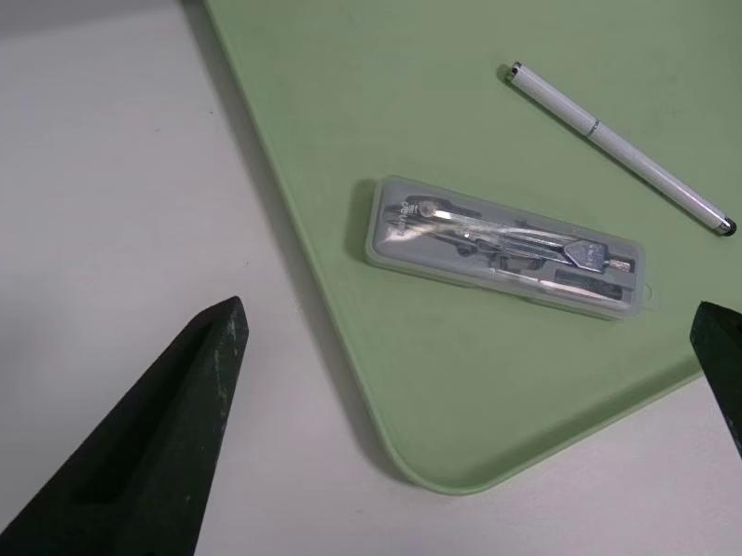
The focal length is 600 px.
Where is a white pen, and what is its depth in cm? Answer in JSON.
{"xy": [531, 85], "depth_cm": 27.0}
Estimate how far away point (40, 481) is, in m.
0.203
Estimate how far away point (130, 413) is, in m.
0.088
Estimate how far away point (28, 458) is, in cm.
20.2
